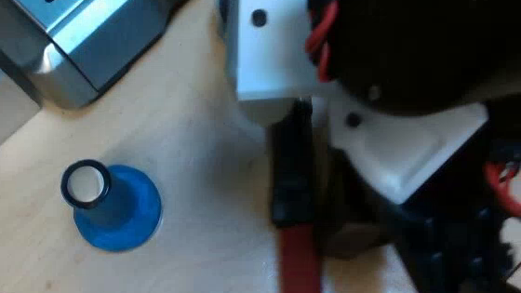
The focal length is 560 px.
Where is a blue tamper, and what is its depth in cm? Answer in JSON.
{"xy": [114, 200], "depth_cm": 28.2}
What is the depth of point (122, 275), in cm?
32.8
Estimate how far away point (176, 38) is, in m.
0.36
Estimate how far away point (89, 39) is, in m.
0.31
